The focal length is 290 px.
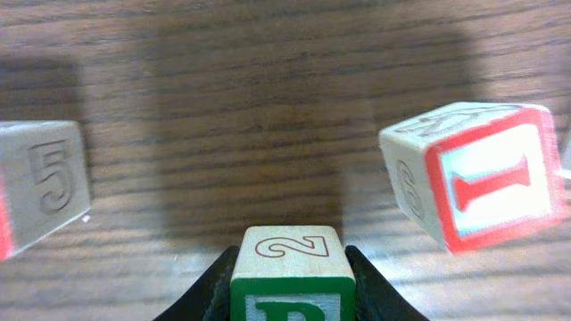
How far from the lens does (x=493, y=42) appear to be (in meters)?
0.089

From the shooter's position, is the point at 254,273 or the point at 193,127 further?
the point at 193,127

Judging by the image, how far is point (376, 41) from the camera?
0.288 ft

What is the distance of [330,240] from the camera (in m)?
0.088

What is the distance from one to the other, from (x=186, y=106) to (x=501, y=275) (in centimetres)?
12.7

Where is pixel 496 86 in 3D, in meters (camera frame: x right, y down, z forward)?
(0.067, -0.024, 0.092)

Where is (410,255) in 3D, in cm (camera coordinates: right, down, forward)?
(4.4, 3.4, 10.4)

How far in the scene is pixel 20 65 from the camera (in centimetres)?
8.5

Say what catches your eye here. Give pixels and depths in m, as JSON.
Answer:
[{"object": "tilted red-lettered cube", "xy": [483, 182], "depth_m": 0.066}]

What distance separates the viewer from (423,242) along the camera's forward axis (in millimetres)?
103

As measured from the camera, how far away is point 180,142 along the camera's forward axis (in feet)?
0.303

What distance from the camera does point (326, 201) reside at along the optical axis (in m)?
0.098

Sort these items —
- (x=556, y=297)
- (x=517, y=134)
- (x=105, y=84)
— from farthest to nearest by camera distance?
(x=556, y=297) → (x=105, y=84) → (x=517, y=134)

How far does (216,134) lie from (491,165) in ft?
0.244

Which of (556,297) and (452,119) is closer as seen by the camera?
(452,119)

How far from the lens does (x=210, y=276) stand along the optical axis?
7.3cm

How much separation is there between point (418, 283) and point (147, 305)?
10.0cm

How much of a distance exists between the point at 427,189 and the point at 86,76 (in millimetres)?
101
